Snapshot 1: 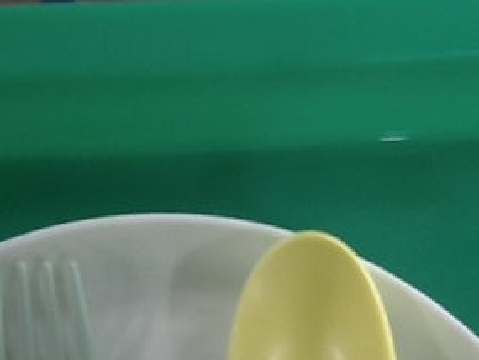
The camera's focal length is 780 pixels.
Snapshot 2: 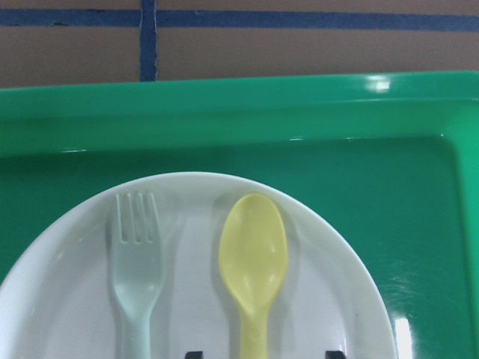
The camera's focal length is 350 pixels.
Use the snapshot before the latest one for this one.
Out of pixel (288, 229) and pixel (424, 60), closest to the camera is pixel (424, 60).
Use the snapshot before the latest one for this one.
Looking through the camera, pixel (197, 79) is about 157 mm away.
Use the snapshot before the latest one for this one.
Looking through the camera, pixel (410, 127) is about 181 mm away.
